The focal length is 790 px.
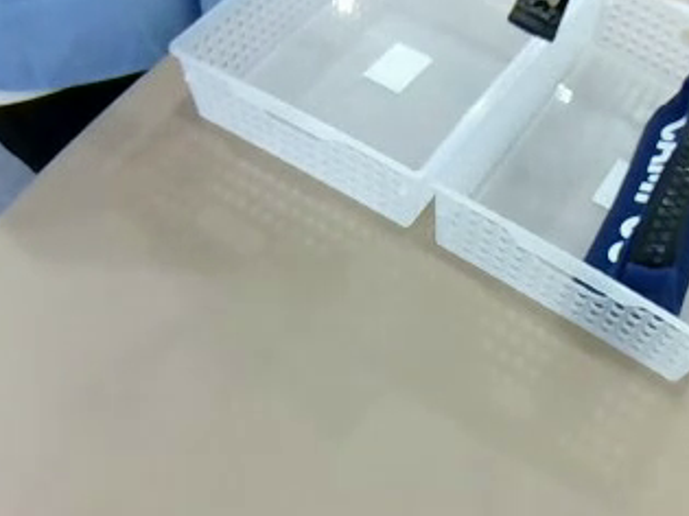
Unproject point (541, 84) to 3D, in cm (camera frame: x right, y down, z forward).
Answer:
(15.0, -13.7, 59.4)

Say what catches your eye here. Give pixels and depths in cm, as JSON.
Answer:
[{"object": "baskets", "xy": [344, 154], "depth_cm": 52.6}]

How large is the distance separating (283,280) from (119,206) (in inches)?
5.48

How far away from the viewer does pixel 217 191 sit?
0.575 metres

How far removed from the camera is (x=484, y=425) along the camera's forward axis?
1.578 ft

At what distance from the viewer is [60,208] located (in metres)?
0.568

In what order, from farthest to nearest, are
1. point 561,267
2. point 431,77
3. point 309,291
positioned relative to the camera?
point 431,77 > point 309,291 > point 561,267

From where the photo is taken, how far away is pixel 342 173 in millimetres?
549

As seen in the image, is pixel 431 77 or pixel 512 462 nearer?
pixel 512 462

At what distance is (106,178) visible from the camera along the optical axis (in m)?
0.583

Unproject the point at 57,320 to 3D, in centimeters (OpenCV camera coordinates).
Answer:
(-19.6, 3.9, 51.9)

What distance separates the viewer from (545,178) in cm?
58.4

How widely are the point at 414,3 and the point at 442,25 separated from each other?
37mm

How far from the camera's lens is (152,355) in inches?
19.89

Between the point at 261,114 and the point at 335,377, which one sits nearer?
the point at 335,377

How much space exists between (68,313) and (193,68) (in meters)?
0.191

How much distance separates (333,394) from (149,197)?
205 mm

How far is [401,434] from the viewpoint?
477 mm
